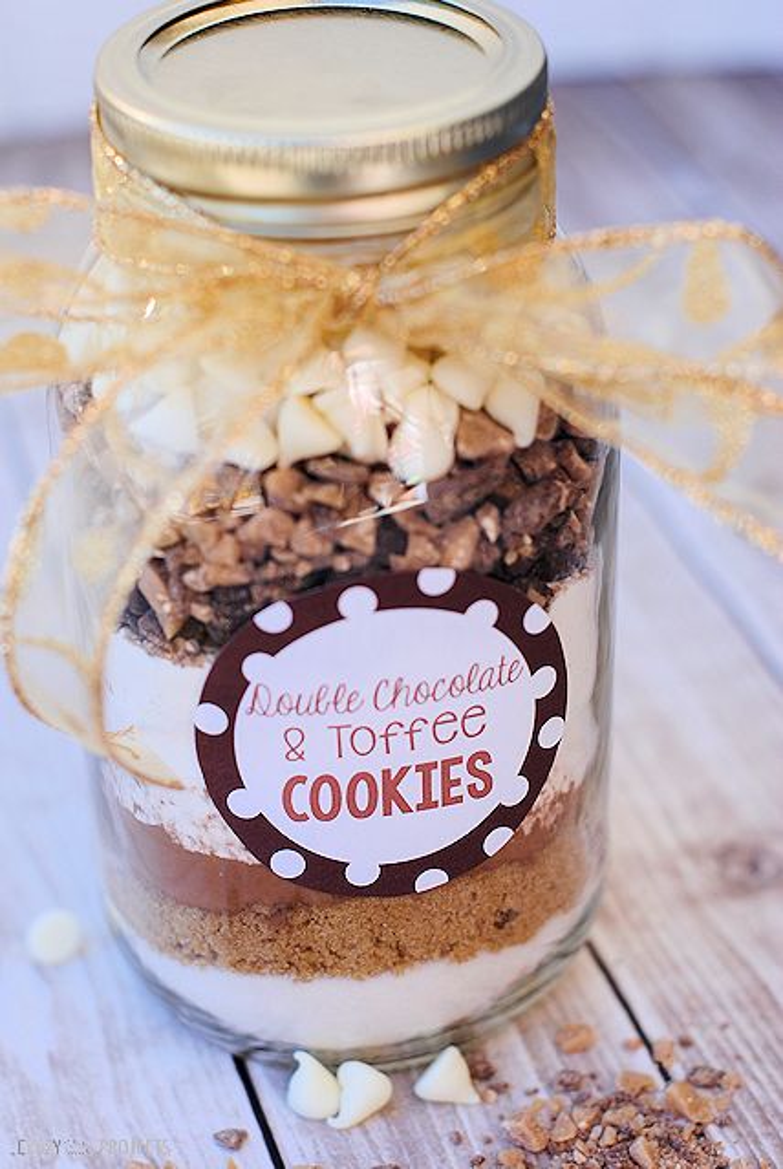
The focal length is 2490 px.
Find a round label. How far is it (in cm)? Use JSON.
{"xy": [385, 730], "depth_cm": 42.7}
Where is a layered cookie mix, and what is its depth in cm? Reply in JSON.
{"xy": [315, 544], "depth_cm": 41.1}
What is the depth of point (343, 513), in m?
0.410
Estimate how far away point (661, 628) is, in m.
0.576
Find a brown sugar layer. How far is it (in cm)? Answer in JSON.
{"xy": [370, 919], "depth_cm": 44.8}
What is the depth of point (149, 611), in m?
0.428
